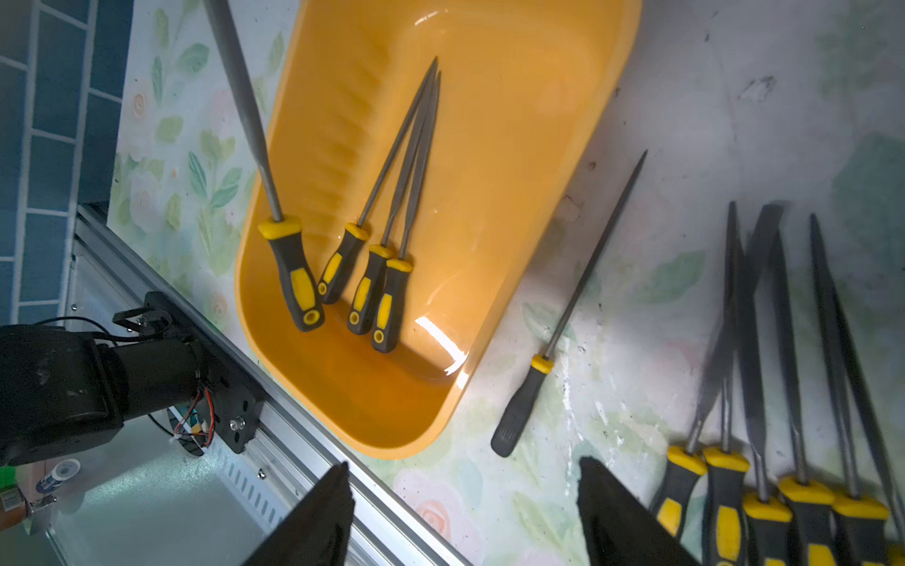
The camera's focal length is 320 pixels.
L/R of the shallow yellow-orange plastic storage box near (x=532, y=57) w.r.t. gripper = right
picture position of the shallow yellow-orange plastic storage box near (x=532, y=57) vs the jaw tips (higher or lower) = higher
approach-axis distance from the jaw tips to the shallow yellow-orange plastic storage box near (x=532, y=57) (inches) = 6.1
